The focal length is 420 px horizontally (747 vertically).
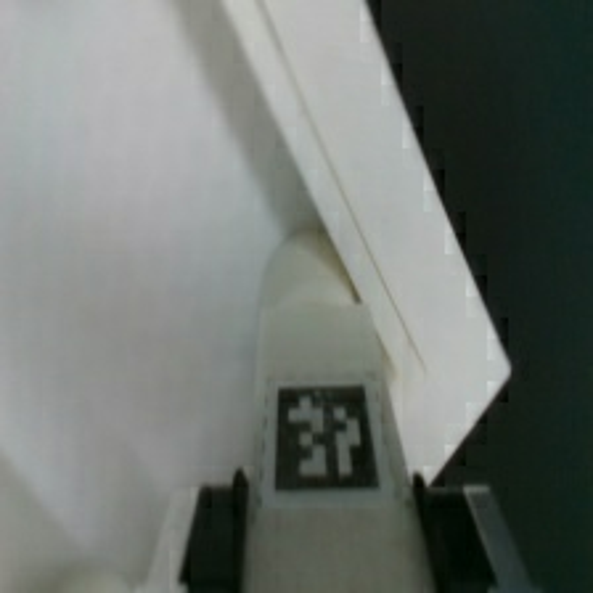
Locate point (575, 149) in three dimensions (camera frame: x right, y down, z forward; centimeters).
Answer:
(9.8, -2.9, 15.0)

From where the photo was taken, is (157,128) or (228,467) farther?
(228,467)

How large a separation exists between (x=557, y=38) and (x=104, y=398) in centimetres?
17.3

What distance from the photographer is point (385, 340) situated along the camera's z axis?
0.130 m

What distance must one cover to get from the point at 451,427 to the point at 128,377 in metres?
0.113

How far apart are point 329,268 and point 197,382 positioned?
5.8 cm

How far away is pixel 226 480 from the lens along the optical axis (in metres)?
0.162

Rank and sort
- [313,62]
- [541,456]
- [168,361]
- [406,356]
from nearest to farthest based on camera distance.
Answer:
[313,62] < [406,356] < [168,361] < [541,456]

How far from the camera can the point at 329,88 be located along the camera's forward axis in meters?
0.113

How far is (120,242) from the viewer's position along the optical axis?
14.2 centimetres

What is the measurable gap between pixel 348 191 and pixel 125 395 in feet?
0.304

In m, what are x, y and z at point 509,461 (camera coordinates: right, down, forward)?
(0.088, 0.040, 0.177)

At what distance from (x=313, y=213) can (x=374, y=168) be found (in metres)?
0.031

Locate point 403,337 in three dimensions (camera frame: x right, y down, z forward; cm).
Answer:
(3.2, 0.8, 13.0)

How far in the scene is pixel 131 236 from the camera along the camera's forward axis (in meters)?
0.142

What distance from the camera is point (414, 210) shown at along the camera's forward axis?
0.122 metres

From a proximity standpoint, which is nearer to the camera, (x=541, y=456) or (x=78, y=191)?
(x=78, y=191)

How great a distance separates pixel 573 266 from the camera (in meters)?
0.159

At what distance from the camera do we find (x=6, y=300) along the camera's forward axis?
0.143m

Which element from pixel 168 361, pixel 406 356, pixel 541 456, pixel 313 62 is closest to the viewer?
pixel 313 62

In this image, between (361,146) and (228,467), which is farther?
(228,467)

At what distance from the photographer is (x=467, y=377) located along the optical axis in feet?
0.443

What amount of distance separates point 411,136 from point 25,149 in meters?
0.120
